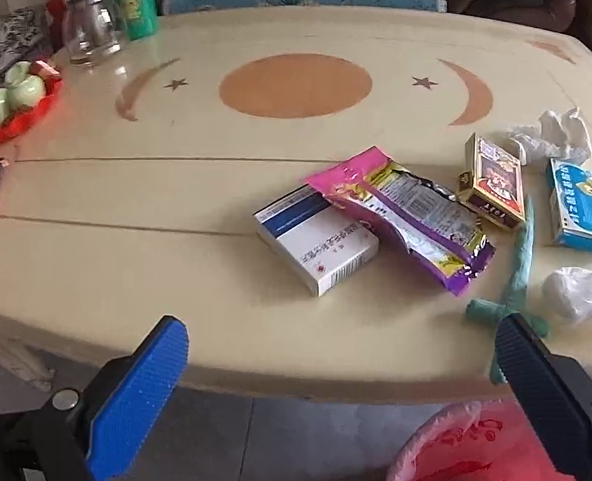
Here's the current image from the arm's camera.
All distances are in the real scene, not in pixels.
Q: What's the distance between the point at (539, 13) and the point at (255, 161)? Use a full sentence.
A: The straight-line distance between the point at (539, 13) and the point at (255, 161) is 117.7cm.
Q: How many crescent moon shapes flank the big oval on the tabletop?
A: Two crescent moons flank the oval.
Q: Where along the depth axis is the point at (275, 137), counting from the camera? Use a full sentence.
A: The point at (275, 137) has a depth from the camera of 41.9cm.
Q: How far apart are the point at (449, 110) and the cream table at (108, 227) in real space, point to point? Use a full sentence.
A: The distance of the point at (449, 110) from the cream table at (108, 227) is about 41.9cm.
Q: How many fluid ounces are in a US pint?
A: 16 fluid ounces
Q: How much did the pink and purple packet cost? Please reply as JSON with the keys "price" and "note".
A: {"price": null, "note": "The photo doesn't show what the packet cost, so I can't tell."}
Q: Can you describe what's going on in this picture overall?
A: A gripper with two dark jaws, one showing a blue inner face, is reaching toward a cream-colored table decorated with brownish moons, stars and a large oval. Small boxes, a shiny pink and purple packet, a teal sword-shaped object and some crumpled white material lie on the table. A pink bin stands on the grey floor below its edge.
